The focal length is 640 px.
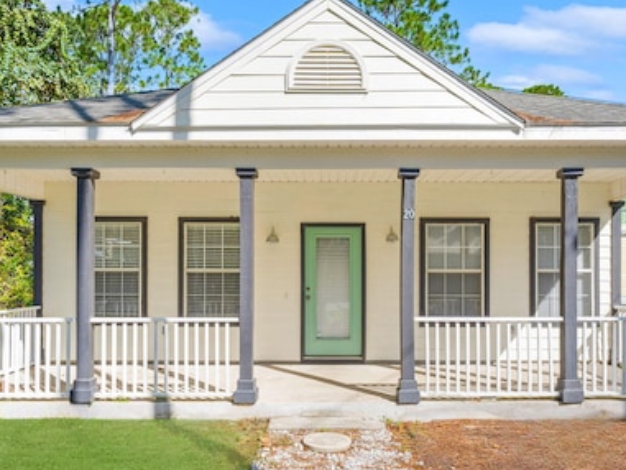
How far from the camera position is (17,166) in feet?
24.1

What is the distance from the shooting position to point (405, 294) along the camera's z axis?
692cm

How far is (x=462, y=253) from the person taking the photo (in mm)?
9412

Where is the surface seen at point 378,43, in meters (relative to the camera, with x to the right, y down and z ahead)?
(0.73, -2.11, 7.19)

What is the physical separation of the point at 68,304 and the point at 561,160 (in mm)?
6954

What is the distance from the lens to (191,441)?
6115 mm

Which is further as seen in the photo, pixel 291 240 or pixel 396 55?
pixel 291 240

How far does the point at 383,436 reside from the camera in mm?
6234

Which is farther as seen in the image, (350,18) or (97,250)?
(97,250)

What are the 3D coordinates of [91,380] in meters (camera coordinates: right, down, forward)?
(-2.44, 1.61, 7.10)

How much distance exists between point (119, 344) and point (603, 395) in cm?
664

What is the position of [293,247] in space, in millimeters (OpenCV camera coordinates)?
(-281, 187, 9400)

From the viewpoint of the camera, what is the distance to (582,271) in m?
9.33

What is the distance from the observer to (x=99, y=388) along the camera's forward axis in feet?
24.4

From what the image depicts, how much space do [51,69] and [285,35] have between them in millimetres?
10132

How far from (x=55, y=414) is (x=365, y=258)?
180 inches

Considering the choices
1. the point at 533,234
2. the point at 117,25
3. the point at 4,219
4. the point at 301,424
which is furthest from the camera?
the point at 117,25

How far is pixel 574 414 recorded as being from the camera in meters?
6.88

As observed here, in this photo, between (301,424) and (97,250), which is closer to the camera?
(301,424)

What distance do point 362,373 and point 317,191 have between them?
2746 millimetres

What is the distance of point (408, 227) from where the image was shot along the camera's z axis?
7000 mm

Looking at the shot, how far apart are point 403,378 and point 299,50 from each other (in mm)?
3795

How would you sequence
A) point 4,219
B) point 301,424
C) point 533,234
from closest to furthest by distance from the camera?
point 301,424 < point 533,234 < point 4,219
